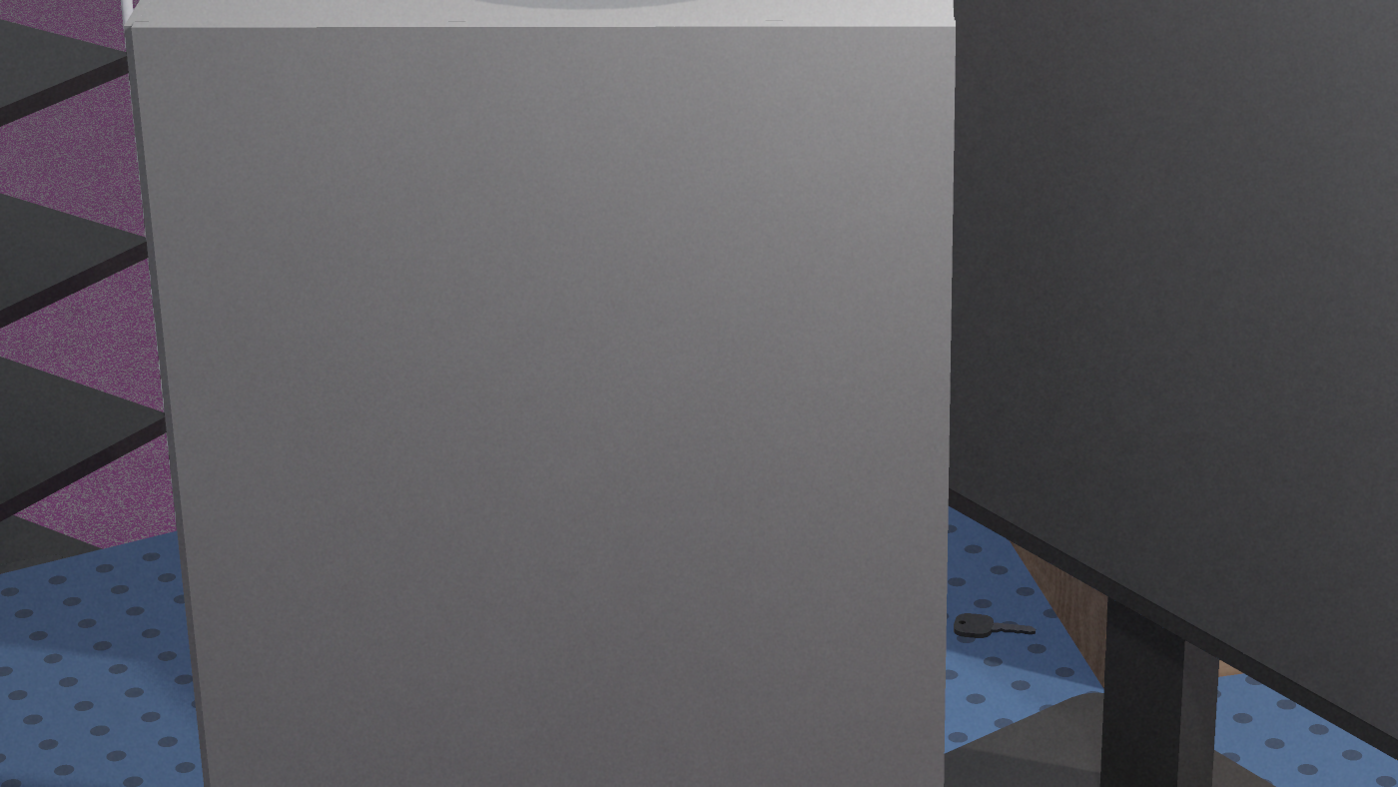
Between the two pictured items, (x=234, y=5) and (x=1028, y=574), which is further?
(x=1028, y=574)

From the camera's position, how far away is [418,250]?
1224 mm

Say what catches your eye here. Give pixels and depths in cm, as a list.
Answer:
- key (985,626): 183.7 cm

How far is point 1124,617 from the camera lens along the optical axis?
1608 mm

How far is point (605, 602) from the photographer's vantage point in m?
1.288

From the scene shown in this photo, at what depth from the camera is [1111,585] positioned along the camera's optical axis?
1.594 m

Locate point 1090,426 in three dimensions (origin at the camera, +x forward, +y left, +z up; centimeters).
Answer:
(157.1, -19.2, -1.6)

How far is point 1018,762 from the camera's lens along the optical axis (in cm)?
169.7

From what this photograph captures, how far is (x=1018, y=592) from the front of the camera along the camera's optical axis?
1.877 meters

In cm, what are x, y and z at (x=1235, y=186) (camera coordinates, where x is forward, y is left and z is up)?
(143.9, -24.1, 9.3)

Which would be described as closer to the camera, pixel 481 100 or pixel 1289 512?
pixel 481 100

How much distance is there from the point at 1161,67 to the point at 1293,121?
8.2 cm

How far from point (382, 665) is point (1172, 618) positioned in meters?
0.441

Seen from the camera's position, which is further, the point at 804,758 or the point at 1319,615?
the point at 1319,615

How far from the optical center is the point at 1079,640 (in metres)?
1.814

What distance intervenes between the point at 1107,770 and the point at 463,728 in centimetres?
45.9

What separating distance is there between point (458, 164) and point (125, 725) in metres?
0.660

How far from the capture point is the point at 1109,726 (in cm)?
164.3
